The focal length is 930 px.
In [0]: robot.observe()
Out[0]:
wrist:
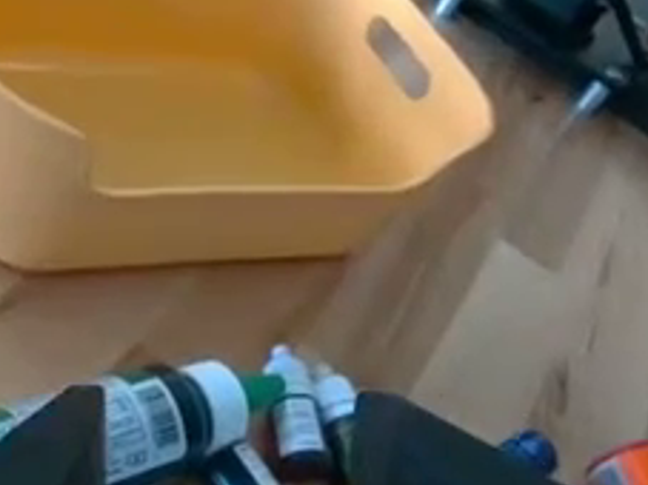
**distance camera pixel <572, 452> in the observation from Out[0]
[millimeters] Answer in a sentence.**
From the lens, pixel <572, 452> in the observation from Out[0] is about 384 mm away.

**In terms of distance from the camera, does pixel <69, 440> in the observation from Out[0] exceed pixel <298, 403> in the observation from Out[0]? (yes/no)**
no

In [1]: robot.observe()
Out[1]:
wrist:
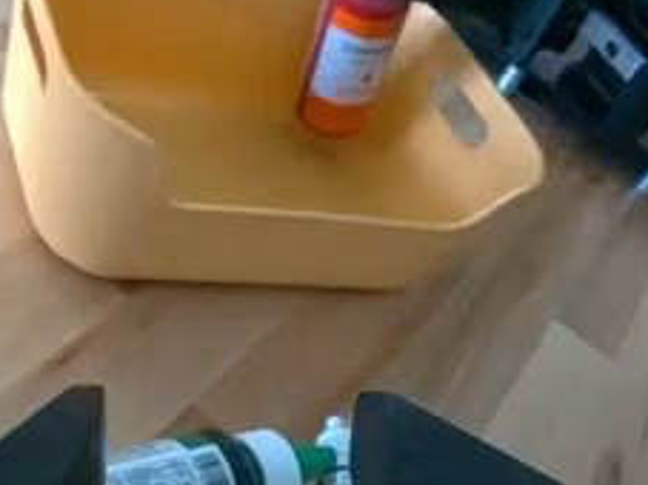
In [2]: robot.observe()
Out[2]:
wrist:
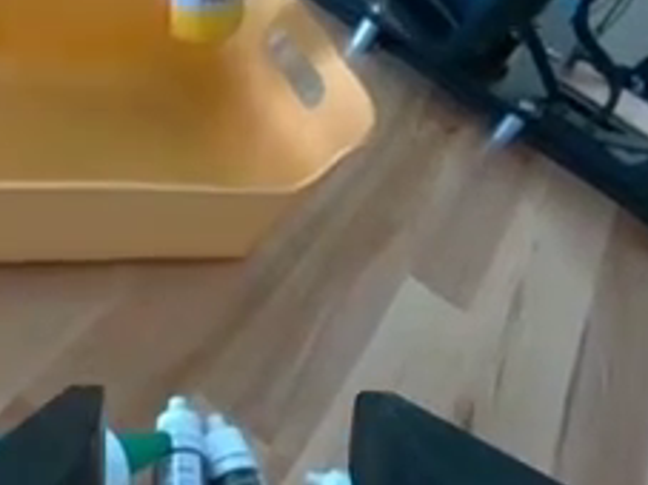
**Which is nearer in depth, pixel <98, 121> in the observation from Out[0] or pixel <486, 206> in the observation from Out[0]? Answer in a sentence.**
Of pixel <98, 121> in the observation from Out[0] and pixel <486, 206> in the observation from Out[0], nearest the camera position is pixel <98, 121> in the observation from Out[0].

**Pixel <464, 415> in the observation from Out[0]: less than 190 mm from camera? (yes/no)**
no

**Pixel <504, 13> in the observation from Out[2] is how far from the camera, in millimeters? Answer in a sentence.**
The z-distance from the camera to pixel <504, 13> in the observation from Out[2] is 336 mm.

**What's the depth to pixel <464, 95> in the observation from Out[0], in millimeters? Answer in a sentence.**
Pixel <464, 95> in the observation from Out[0] lies at roughly 384 mm from the camera.

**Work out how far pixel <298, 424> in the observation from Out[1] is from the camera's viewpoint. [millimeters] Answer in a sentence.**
The depth of pixel <298, 424> in the observation from Out[1] is 341 mm.

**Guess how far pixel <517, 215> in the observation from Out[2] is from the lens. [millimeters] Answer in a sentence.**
The camera is separated from pixel <517, 215> in the observation from Out[2] by 556 mm.

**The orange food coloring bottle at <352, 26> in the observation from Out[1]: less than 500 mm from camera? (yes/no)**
yes

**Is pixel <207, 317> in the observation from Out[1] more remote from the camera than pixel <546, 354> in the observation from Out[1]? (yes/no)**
no

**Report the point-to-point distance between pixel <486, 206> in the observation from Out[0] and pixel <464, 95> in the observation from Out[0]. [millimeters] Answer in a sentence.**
The real-world distance between pixel <486, 206> in the observation from Out[0] and pixel <464, 95> in the observation from Out[0] is approximately 112 mm.

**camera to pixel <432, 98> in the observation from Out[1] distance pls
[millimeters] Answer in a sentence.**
Judging by eye, pixel <432, 98> in the observation from Out[1] is 451 mm from the camera.

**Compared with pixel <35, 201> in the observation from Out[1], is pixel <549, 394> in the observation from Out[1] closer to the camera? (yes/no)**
no

